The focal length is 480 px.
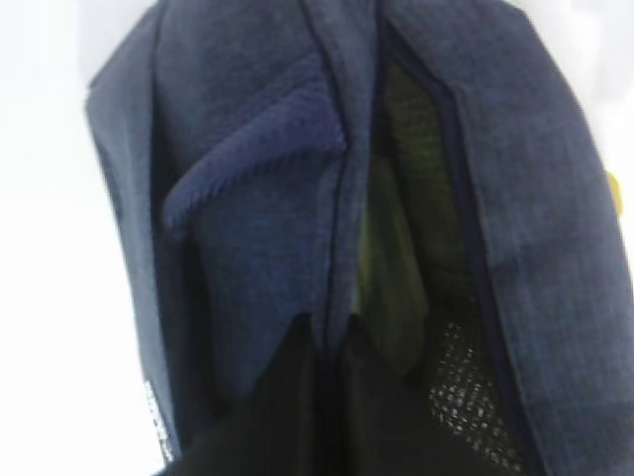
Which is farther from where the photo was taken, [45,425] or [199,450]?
[45,425]

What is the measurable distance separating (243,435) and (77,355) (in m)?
0.212

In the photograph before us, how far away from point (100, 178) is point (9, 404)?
0.400ft

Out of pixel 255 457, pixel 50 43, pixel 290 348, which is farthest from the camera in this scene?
pixel 50 43

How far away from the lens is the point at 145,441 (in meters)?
0.252

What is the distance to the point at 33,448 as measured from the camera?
24.7cm

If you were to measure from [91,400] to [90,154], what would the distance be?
124mm

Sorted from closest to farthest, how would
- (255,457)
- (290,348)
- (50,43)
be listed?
(255,457), (290,348), (50,43)

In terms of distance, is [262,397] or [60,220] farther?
[60,220]

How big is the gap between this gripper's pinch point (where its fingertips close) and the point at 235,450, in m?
0.056

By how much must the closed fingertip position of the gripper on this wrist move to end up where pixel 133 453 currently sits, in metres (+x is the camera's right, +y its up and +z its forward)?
(-0.098, -0.085, 0.131)

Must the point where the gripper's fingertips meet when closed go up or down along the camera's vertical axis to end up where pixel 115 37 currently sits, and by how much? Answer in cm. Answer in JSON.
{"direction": "up", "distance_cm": 12.5}

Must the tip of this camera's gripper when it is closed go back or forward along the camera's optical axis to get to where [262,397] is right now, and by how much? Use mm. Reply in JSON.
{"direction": "back", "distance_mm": 39}

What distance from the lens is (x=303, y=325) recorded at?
0.361 ft

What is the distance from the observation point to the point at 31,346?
245 millimetres

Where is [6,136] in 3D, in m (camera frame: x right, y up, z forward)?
(-0.154, 0.043, 0.240)

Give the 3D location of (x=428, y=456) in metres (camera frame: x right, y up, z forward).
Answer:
(0.014, -0.031, 0.065)

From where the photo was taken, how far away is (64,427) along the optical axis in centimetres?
24.8

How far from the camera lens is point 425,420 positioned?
0.075m

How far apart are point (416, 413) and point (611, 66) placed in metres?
0.275

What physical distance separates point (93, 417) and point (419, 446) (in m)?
0.233

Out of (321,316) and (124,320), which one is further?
(124,320)

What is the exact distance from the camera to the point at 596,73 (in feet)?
0.902

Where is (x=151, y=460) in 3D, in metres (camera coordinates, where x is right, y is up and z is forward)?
(-0.087, -0.122, 0.253)

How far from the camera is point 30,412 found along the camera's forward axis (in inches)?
9.70

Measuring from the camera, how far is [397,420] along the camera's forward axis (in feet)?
0.244

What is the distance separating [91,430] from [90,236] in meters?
0.099
